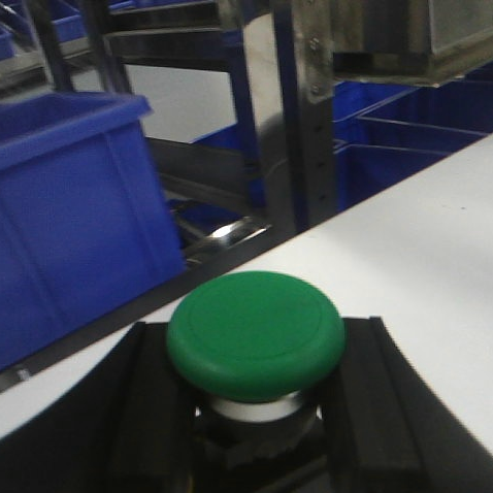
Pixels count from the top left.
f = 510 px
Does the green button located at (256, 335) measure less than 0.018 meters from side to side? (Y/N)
N
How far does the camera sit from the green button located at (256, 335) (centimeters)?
10.7 centimeters
